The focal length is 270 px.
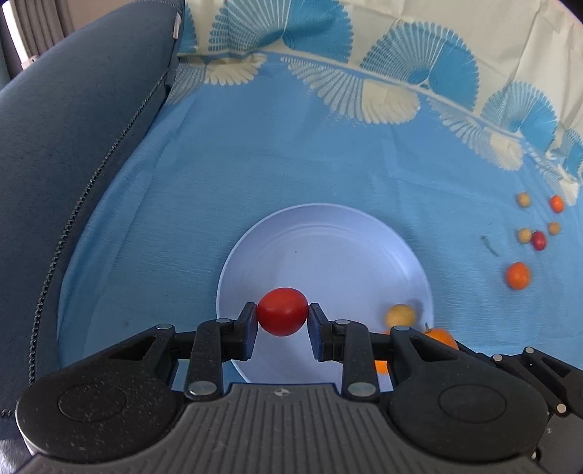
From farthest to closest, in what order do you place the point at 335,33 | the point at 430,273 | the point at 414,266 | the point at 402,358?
1. the point at 335,33
2. the point at 430,273
3. the point at 414,266
4. the point at 402,358

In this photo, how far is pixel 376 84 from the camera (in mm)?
403

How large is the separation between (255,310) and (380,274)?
16.0 cm

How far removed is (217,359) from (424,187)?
1.113 feet

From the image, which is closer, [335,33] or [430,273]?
[430,273]

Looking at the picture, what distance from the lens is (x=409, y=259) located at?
24.5 cm

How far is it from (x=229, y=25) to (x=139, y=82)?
0.623ft

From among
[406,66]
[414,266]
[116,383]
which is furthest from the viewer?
[406,66]

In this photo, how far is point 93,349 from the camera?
189 millimetres

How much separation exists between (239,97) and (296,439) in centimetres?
40.4

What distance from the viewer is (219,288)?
209 mm

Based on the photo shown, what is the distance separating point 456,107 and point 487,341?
1.505 feet

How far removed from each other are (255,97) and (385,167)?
20.9 centimetres

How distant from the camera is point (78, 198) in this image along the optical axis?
0.714 feet

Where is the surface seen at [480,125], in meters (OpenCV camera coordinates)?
(0.408, -0.247, 0.416)

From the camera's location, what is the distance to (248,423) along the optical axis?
0.049 meters

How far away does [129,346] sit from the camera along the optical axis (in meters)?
0.075

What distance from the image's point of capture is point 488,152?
1.255ft

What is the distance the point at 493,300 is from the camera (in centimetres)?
25.3

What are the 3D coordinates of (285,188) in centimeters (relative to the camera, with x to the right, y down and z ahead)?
(0.1, -6.1, 29.3)

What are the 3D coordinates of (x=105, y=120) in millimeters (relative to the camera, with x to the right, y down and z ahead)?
(-204, -141, 237)

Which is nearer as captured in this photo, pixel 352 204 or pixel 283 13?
pixel 352 204

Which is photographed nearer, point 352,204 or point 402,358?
point 402,358
